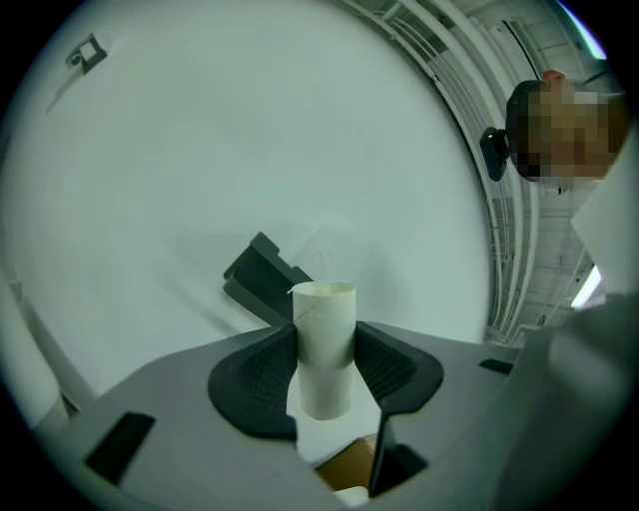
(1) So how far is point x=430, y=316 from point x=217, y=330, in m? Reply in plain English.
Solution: In the real scene, point x=430, y=316 and point x=217, y=330 are separated by 0.729 m, point to point.
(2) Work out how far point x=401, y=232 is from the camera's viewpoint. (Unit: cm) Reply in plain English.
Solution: The distance from the camera to point x=401, y=232 is 39.4 cm.
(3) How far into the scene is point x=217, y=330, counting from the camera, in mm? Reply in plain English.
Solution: The camera sees point x=217, y=330 at a depth of 236 mm.
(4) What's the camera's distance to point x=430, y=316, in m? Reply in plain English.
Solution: In this image, the depth of point x=430, y=316 is roughly 0.523 m.
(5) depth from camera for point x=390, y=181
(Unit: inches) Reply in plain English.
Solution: Seen from the camera, point x=390, y=181 lies at a depth of 14.3 in.
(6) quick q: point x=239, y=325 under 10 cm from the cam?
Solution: Nope
